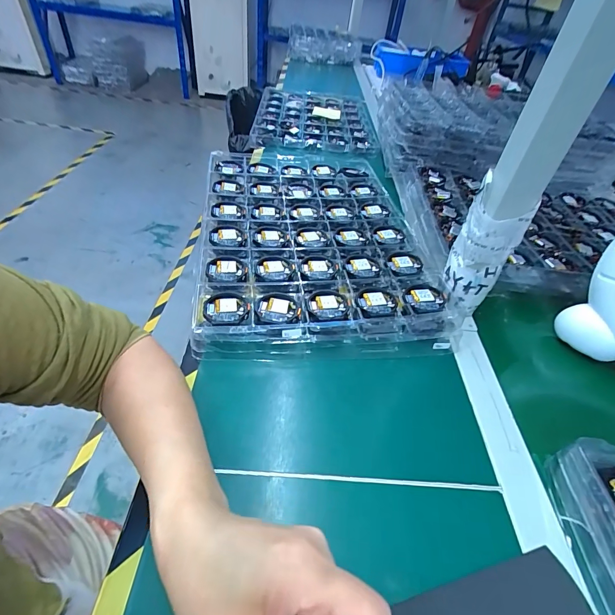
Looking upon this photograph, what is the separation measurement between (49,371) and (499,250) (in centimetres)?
41.5

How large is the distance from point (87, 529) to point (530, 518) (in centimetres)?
45.4

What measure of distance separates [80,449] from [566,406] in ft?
3.89

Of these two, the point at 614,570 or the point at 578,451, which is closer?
the point at 614,570

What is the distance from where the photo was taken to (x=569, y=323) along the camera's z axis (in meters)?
0.43

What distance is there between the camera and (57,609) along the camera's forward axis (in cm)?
28.7

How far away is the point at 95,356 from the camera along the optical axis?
271 millimetres

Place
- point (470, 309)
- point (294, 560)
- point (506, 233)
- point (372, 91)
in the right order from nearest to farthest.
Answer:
point (294, 560) → point (506, 233) → point (470, 309) → point (372, 91)

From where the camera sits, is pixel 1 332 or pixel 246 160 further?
pixel 246 160

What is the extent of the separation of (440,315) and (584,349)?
0.643 ft

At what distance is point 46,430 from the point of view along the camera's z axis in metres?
1.04

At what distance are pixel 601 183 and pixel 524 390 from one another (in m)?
0.53

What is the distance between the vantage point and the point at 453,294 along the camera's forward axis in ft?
1.40

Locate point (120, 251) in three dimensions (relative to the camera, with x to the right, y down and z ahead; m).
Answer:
(-0.904, -0.272, 1.706)

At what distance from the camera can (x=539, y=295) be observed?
498 mm

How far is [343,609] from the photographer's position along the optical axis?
0.474 ft

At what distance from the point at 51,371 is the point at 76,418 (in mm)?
1028

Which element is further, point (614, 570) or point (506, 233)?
point (506, 233)

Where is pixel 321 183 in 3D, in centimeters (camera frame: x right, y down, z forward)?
(2.5, -22.9, 65.0)

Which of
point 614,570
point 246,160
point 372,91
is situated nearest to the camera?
point 614,570

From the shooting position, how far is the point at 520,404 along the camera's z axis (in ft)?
1.71

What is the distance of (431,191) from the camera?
62.6 cm

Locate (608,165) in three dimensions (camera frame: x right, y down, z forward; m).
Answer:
(0.596, -0.280, 0.697)
